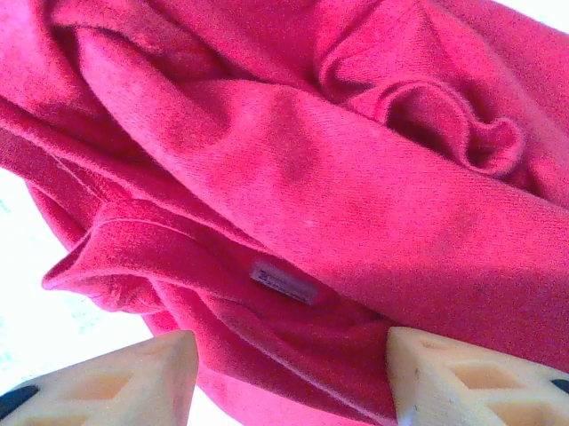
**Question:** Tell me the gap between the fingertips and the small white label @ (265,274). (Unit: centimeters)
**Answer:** 2.0 centimetres.

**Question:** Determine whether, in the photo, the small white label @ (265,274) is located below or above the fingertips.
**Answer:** Above.

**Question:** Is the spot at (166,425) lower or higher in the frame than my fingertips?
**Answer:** Lower.

